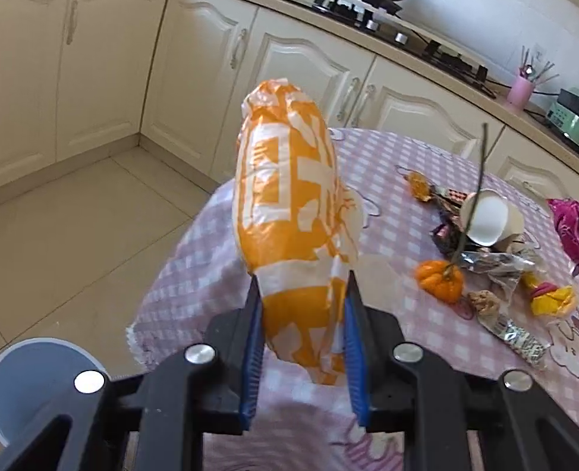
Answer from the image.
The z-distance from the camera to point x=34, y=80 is 830 mm.
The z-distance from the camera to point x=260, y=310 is 103 mm.
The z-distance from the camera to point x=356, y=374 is 82 mm.
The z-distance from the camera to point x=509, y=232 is 300 mm.
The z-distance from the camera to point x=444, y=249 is 300 mm.
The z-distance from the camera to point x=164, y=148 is 1413 mm.
